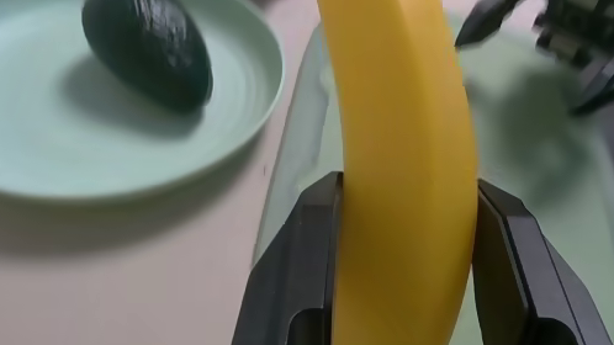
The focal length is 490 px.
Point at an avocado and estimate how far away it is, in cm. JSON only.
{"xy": [139, 32], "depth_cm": 26.3}
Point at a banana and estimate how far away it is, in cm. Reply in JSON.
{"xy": [408, 202], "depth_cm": 10.6}
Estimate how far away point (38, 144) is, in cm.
25.2
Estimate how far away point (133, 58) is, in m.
0.26
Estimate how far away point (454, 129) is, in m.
0.10
